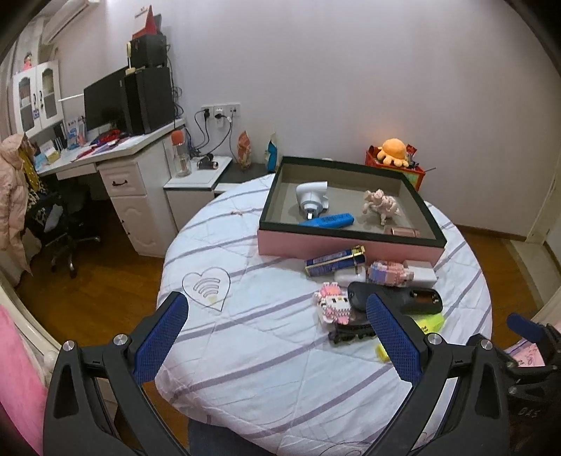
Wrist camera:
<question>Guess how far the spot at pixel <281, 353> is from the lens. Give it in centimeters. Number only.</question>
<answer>19.7</answer>
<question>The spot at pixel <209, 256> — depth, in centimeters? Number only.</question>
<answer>29.8</answer>
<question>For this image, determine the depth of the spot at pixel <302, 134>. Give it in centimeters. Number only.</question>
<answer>117.2</answer>
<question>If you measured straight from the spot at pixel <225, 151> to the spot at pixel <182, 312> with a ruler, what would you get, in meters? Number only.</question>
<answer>1.335</answer>
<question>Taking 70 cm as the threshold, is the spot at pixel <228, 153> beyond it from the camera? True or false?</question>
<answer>true</answer>
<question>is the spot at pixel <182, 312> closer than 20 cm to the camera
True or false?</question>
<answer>true</answer>
